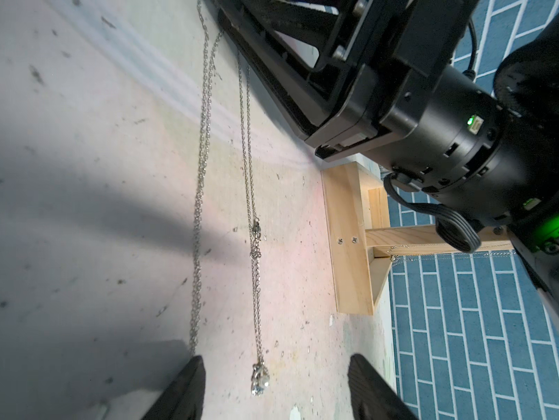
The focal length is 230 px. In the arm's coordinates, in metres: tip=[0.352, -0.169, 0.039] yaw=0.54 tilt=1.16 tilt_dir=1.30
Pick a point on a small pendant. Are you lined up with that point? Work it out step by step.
Small pendant: at (260, 373)
Where the gripper would land if lowered straight down: (219, 347)
Gap right in the picture: about 0.034 m
Gap up in the picture: about -0.021 m
Picture right, in the arm's axes = (cos(yaw), sin(yaw)) = (cos(0.54), sin(0.54)) = (0.858, 0.514)
Picture up, in the arm's axes = (-sin(yaw), cos(yaw)) = (-0.514, 0.858)
Move = gap right * picture right + gap up * picture up = 0.034 * (0.858, 0.514) + (-0.021) * (-0.514, 0.858) = (0.040, -0.001) m
Goal = tip + move = (0.352, -0.169) + (0.040, -0.001) = (0.392, -0.170) m
Distance to move = sqrt(0.040^2 + (-0.001)^2) = 0.040 m
Lined up (within 0.02 m)? 0.040 >= 0.02, so no
